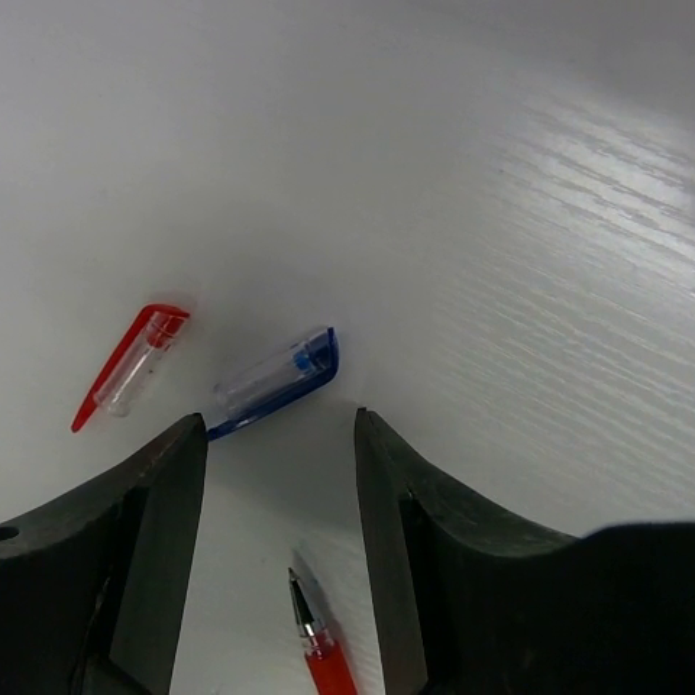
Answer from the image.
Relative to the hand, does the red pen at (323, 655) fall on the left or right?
right
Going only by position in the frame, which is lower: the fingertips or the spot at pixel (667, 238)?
the fingertips
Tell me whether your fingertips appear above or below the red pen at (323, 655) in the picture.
above
